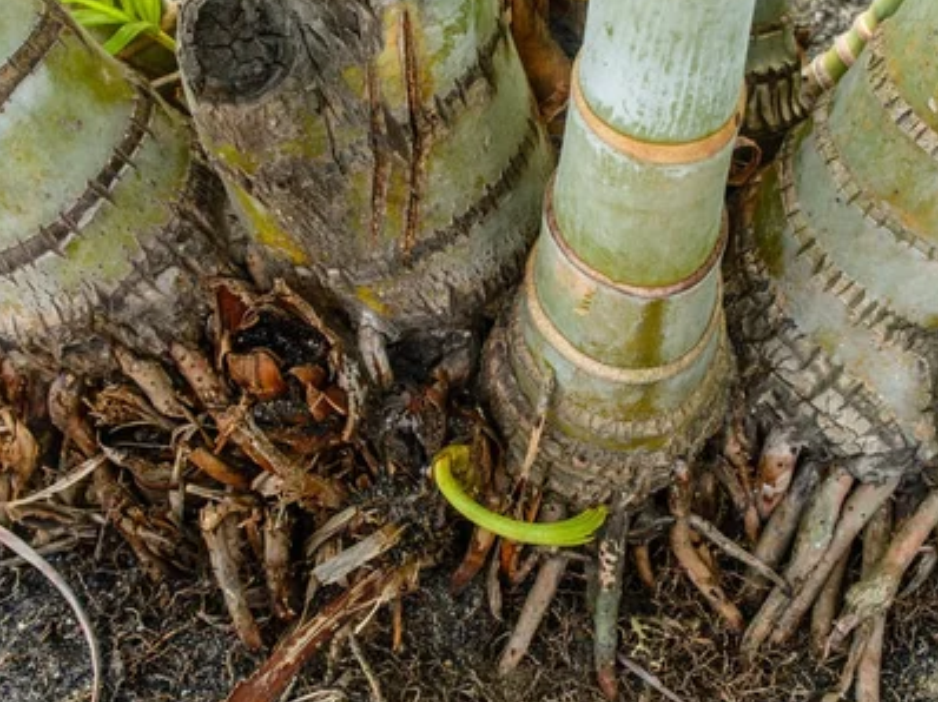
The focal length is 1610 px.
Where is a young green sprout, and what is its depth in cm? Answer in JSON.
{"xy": [507, 524], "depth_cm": 91.0}
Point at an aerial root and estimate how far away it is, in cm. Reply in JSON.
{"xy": [873, 634], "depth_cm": 100.3}
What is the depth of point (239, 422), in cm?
95.5
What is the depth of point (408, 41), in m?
0.827
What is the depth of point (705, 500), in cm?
103.6
